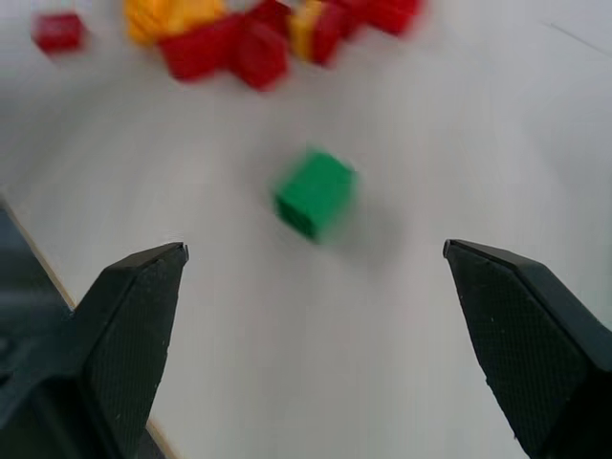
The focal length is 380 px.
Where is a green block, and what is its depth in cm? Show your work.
Location: (316, 194)
Edge pixels: (291, 226), (340, 160)
Span in pixels = sqrt((340 - 291)**2 + (226 - 160)**2) = 82 px
True span ~ 4.5 cm
Depth = focal length * true span / span in pixels = 380 * 4.5 / 82 = 20.9 cm
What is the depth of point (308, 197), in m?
0.196
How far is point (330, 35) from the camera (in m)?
0.269
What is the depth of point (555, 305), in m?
0.065
